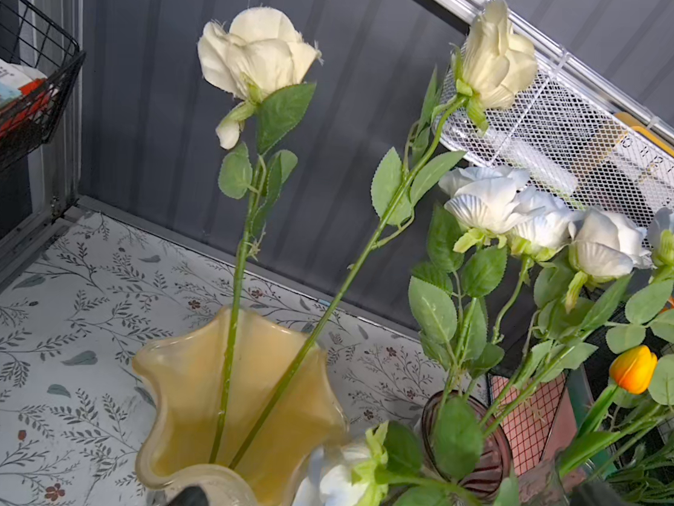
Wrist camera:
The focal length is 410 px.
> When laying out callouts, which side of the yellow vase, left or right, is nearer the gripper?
right
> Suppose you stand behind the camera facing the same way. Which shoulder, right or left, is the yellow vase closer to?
left
